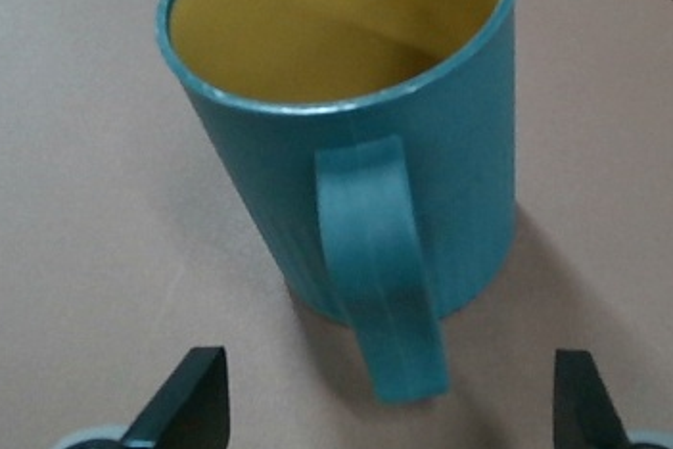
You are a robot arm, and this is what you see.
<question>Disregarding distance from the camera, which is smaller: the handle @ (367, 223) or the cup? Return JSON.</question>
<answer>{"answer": "handle"}</answer>
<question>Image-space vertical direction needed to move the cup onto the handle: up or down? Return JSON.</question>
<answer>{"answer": "down"}</answer>
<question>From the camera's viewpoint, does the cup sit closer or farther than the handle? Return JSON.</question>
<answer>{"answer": "farther"}</answer>
